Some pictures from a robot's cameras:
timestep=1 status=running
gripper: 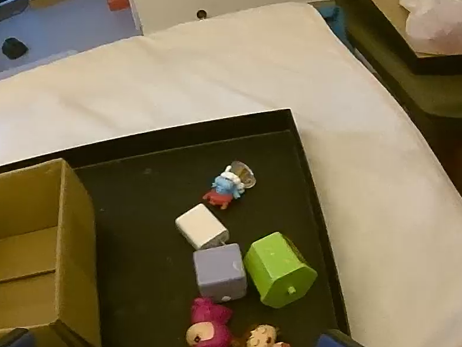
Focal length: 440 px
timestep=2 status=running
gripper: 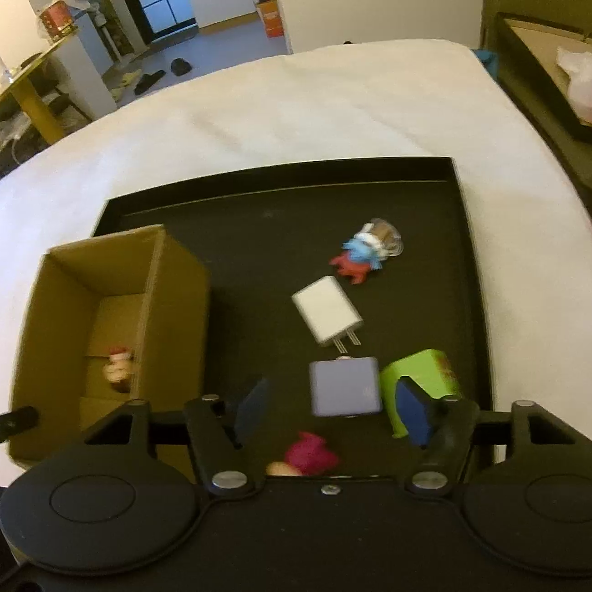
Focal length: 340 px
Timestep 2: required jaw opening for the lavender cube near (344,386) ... 47 mm
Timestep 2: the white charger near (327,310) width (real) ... 39 mm
